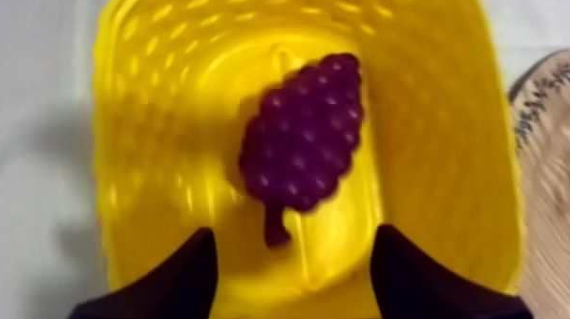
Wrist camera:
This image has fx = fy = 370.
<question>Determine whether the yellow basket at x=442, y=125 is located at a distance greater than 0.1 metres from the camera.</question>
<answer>yep</answer>
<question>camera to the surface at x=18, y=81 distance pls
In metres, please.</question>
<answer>0.257 metres</answer>
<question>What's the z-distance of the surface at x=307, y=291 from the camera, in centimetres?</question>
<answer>25.2 centimetres</answer>
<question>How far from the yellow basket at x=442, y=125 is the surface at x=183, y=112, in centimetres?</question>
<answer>16.9 centimetres</answer>
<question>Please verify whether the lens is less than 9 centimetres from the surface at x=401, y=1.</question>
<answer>nope</answer>
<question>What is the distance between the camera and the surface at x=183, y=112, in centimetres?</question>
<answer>24.8 centimetres</answer>
